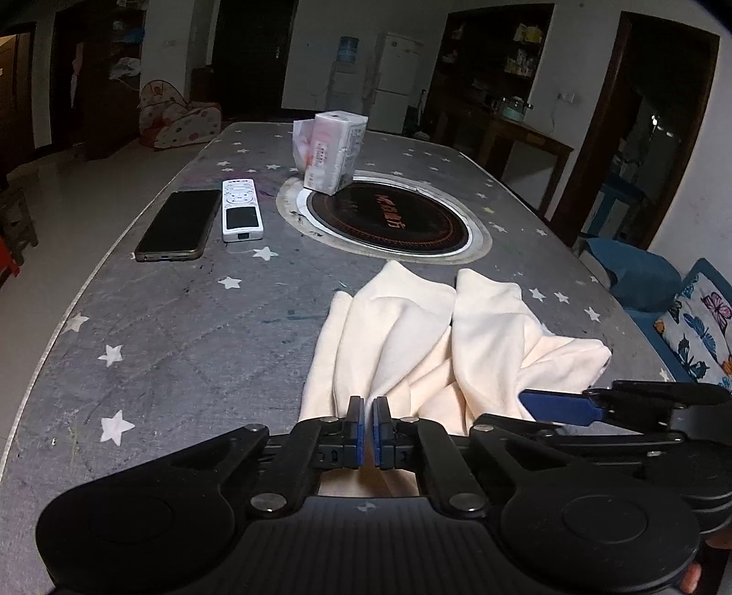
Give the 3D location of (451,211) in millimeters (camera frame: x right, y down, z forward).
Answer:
(137, -183, 529)

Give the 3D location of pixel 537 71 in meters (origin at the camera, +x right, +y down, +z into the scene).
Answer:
(1.476, -2.185, 2.084)

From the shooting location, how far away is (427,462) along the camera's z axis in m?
0.080

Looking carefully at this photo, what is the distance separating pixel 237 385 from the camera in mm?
214

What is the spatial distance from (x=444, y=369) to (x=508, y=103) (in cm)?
291.7

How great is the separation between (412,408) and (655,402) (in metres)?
0.152

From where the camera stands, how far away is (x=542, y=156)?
2278mm

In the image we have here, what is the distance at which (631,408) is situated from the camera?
5.58 inches

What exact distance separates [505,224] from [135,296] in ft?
1.787

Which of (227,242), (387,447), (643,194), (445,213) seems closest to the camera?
(387,447)

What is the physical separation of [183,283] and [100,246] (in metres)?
1.651

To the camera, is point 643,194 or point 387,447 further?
point 643,194

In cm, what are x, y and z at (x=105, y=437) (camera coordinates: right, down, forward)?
(-16.6, 7.3, 15.8)

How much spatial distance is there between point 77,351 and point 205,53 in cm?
472.9

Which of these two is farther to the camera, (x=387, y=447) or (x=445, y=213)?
(x=445, y=213)

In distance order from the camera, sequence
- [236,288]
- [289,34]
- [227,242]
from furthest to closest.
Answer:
[289,34] > [227,242] > [236,288]

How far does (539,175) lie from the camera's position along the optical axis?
236.0 cm

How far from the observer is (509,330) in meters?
0.252

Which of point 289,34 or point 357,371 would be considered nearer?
point 357,371

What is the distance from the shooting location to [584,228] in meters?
2.499

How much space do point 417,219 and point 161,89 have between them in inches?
156.02

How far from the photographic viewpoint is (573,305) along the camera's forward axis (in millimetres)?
384

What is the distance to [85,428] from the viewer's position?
0.514 ft
